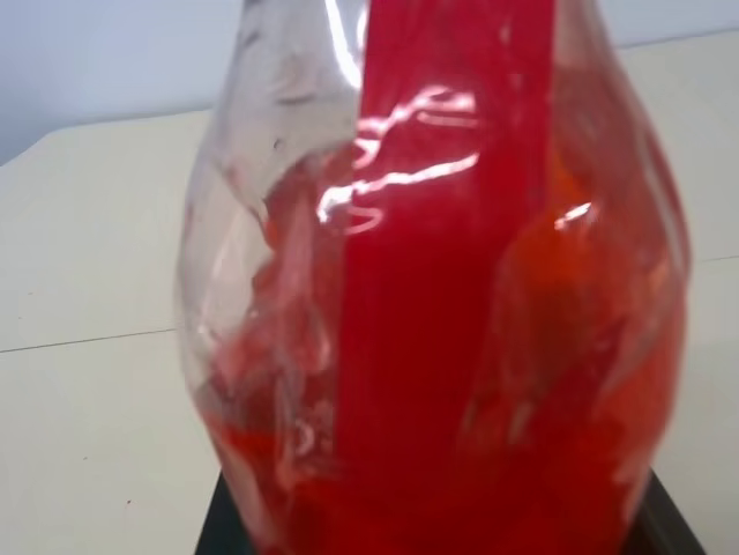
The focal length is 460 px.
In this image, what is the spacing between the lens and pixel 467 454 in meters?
0.06

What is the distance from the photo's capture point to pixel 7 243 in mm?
326

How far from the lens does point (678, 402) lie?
15.0 cm

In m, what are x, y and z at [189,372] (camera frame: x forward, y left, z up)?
(0.178, 0.070, -0.037)

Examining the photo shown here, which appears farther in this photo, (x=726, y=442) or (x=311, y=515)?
(x=726, y=442)

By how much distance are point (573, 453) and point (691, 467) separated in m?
0.10

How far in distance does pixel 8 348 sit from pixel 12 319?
0.03m

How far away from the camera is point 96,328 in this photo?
231 mm

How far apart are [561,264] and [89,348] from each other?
21.7 centimetres

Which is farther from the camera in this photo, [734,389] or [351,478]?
[734,389]

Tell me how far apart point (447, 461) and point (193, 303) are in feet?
0.51

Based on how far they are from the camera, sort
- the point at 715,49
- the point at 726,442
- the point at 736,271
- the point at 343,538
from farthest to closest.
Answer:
the point at 715,49 → the point at 736,271 → the point at 726,442 → the point at 343,538

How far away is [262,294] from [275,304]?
11 millimetres

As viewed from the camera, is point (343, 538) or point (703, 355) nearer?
point (343, 538)

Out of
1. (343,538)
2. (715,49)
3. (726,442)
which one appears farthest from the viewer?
(715,49)

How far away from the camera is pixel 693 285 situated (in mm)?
194

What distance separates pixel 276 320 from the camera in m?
0.15

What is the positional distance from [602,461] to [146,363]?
0.19m

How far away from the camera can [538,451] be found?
0.07m

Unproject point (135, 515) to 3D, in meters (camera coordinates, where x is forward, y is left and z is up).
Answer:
(0.147, 0.076, -0.077)

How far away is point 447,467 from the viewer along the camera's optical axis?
0.06 meters

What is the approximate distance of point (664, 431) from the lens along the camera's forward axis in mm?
143

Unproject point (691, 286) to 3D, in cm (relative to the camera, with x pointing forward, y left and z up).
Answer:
(19.4, -13.9, -0.3)
